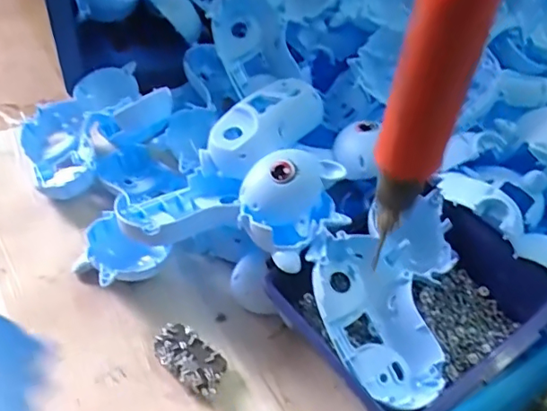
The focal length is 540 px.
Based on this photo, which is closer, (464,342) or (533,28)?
(464,342)

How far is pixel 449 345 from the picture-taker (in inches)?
15.25

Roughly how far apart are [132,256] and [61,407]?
0.426ft

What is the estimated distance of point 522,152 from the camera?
442mm

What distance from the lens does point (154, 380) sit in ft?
1.246

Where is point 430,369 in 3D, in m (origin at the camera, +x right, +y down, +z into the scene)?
(0.102, 0.107, 0.354)

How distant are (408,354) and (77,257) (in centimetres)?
26.1

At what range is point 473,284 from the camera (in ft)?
1.361

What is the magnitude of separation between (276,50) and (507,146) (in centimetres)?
24.0

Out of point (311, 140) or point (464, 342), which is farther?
point (311, 140)

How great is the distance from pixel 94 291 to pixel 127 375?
0.270ft

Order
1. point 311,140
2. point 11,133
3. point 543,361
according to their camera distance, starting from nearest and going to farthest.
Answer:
point 543,361 < point 311,140 < point 11,133

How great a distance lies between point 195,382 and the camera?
0.367 meters

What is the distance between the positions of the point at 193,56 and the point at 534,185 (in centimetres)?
33.8

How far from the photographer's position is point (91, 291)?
1.410ft

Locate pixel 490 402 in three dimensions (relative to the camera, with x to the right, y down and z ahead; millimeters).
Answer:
(129, 117, 322)

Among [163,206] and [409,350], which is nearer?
[409,350]

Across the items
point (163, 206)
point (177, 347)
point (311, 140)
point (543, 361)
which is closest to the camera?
point (543, 361)

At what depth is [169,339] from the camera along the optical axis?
384mm

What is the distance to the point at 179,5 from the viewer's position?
23.34 inches

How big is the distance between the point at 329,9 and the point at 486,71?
183 millimetres

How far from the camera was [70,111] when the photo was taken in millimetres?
541

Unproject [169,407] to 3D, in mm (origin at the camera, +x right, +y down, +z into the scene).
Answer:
(-70, 136, 367)
